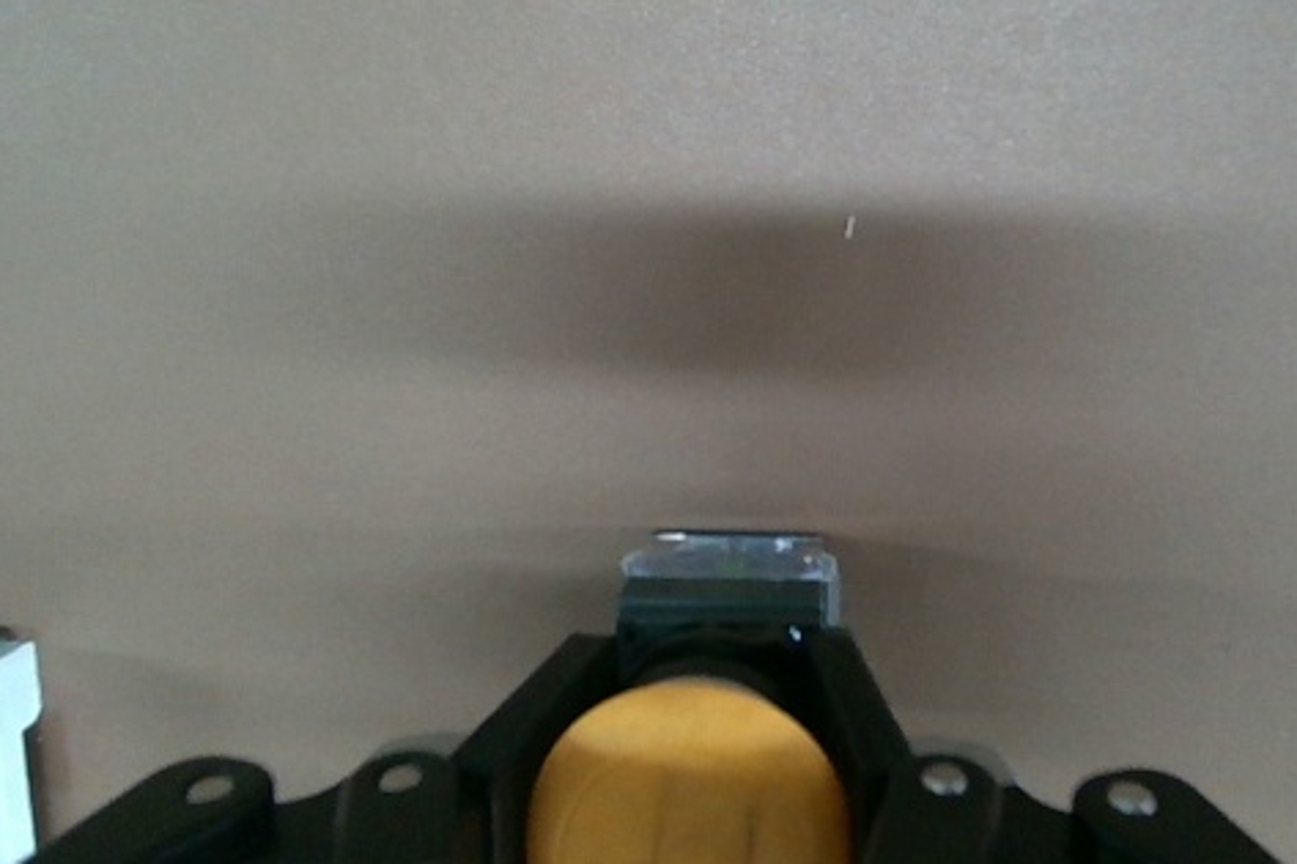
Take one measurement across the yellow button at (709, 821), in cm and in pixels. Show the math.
Real size ~ 3.7 cm
Edge pixels: (530, 821), (848, 821)
Apparent size = 848 - 530 = 318 px
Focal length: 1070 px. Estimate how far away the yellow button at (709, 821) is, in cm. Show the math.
Distance = focal length * real size / apparent size = 1070 * 3.7 / 318 = 12.4 cm
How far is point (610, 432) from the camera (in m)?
0.20
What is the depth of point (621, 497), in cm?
20.0
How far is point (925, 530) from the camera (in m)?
0.20
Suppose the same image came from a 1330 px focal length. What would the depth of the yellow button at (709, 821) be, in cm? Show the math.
Distance = focal length * real size / apparent size = 1330 * 3.7 / 318 = 15.5 cm
